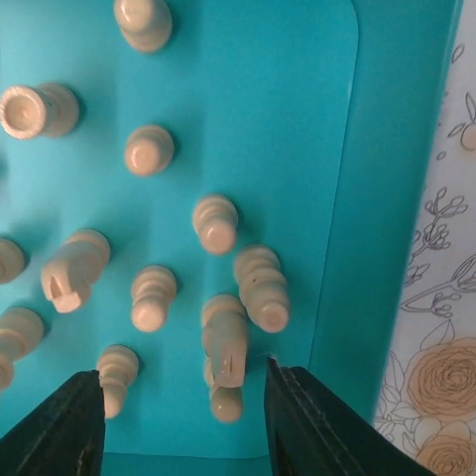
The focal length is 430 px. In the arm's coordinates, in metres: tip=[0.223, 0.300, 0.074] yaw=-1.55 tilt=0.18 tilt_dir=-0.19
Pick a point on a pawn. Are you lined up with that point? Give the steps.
Pawn: pixel (226, 403)
Spot straight below the gripper: (189, 287)
Gap right in the picture: about 0.011 m
Gap up in the picture: about -0.031 m
Picture right, in the arm's axes = (cos(yaw), sin(yaw)) = (cos(-1.55), sin(-1.55)) = (0.021, -1.000)
Picture up, in the arm's axes = (-sin(yaw), cos(yaw)) = (1.000, 0.021)
Move = gap right * picture right + gap up * picture up = 0.011 * (0.021, -1.000) + (-0.031) * (1.000, 0.021) = (-0.031, -0.012) m
New position = tip + move = (0.223, 0.300) + (-0.031, -0.012) = (0.192, 0.288) m
Distance to move = sqrt((-0.031)^2 + (-0.012)^2) = 0.033 m
Lined up (within 0.02 m)? 0.033 >= 0.02, so no
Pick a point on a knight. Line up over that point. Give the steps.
Knight: pixel (224, 341)
Spot straight below the gripper: (189, 287)
Gap right in the picture: about 0.011 m
Gap up in the picture: about -0.007 m
Picture right, in the arm's axes = (cos(yaw), sin(yaw)) = (cos(-1.55), sin(-1.55)) = (0.021, -1.000)
Picture up, in the arm's axes = (-sin(yaw), cos(yaw)) = (1.000, 0.021)
Move = gap right * picture right + gap up * picture up = 0.011 * (0.021, -1.000) + (-0.007) * (1.000, 0.021) = (-0.007, -0.011) m
New position = tip + move = (0.223, 0.300) + (-0.007, -0.011) = (0.216, 0.289) m
Distance to move = sqrt((-0.007)^2 + (-0.011)^2) = 0.013 m
Lined up already (within 0.02 m)? 0.013 < 0.02, so yes
